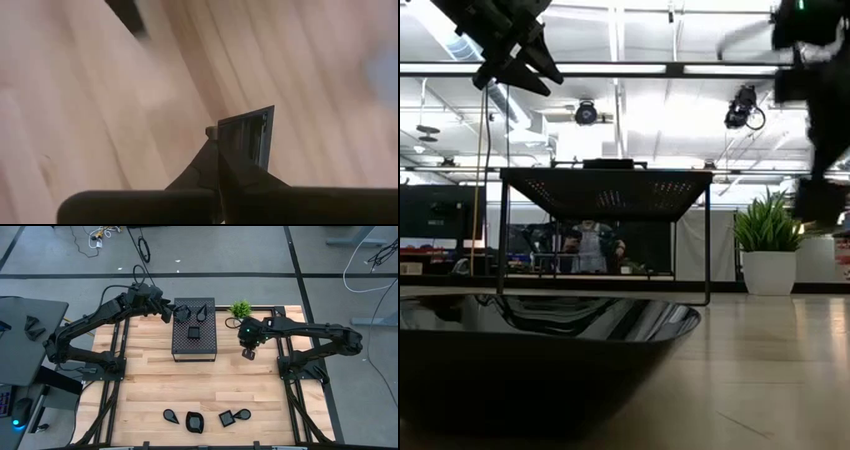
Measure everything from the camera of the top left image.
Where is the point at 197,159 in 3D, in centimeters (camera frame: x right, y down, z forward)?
(0.0, 1.8, 7.9)

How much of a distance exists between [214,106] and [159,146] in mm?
78

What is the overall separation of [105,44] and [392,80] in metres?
0.33

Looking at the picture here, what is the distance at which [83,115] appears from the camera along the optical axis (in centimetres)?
23.5

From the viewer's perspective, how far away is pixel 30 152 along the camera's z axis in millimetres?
236

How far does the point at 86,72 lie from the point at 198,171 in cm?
22.2

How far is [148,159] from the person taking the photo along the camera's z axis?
23.3 centimetres

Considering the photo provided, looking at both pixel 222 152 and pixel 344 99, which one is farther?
pixel 344 99

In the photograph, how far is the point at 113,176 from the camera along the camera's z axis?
0.23 meters

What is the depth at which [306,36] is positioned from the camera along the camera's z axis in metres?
0.23

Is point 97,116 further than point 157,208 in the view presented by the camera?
Yes

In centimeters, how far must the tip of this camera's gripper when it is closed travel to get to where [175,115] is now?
13.0

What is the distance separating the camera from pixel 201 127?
0.760ft

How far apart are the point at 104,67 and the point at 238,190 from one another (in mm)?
222

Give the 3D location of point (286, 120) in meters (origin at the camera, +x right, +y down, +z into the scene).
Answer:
(0.101, 0.008, 0.230)

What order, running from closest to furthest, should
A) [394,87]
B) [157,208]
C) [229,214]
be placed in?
[157,208] < [229,214] < [394,87]

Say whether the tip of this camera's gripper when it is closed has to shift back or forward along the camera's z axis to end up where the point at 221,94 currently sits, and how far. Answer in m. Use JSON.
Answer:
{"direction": "forward", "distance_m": 0.122}

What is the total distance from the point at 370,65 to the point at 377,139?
0.08 meters

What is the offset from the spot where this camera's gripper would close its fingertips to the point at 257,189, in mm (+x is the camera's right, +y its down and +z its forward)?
(7, 3, -51)

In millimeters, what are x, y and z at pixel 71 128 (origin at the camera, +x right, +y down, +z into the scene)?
(-147, 17, 235)

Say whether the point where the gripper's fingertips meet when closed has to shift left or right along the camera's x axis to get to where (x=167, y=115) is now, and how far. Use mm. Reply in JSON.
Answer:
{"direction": "left", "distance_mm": 46}

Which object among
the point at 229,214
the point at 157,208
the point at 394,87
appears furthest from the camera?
the point at 394,87

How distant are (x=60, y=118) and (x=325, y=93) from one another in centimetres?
30.8

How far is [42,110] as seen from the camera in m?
0.24

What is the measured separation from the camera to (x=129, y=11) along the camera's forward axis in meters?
0.23

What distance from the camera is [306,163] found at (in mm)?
229

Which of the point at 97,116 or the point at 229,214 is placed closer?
the point at 229,214
